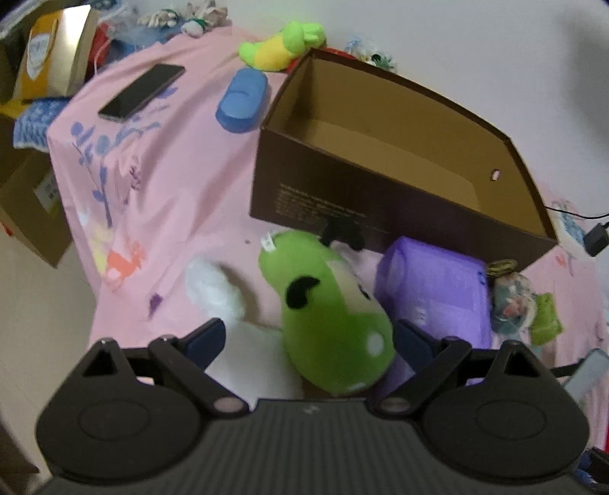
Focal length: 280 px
Q: The green plush at (337, 330) — how wide is it in reality? (in centimeters)
A: 6.1
Q: the depth at the blue case? (in centimeters)
A: 32.6
Q: I'd like the distance from the camera to the yellow plush at (271, 55). (in centimeters)
A: 40.8
Q: closer to camera: the brown cardboard box at (356, 141) or the green plush at (337, 330)?
A: green plush
Q: Not the pixel distance, the real one: how far is the brown cardboard box at (356, 141) from the blue case at (239, 107)? (in centimeters)
A: 16.5
